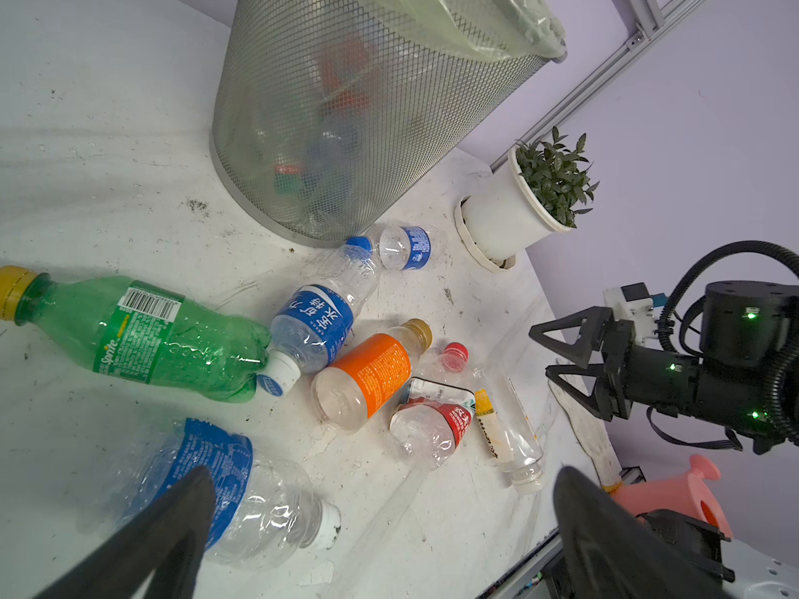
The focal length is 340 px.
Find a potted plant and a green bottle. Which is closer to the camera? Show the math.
Potted plant: at (524, 204), depth: about 54.9 cm
Green bottle: at (138, 333), depth: about 21.0 cm
Depths: 21.0 < 54.9
Answer: green bottle
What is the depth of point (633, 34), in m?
0.682
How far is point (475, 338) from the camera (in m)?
0.527
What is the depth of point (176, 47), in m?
0.405
